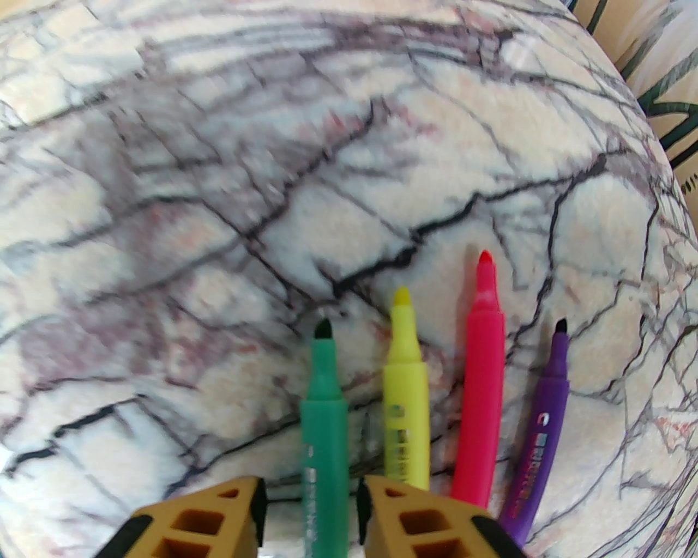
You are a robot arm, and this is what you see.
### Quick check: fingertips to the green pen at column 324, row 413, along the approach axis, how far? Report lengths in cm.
1.9 centimetres

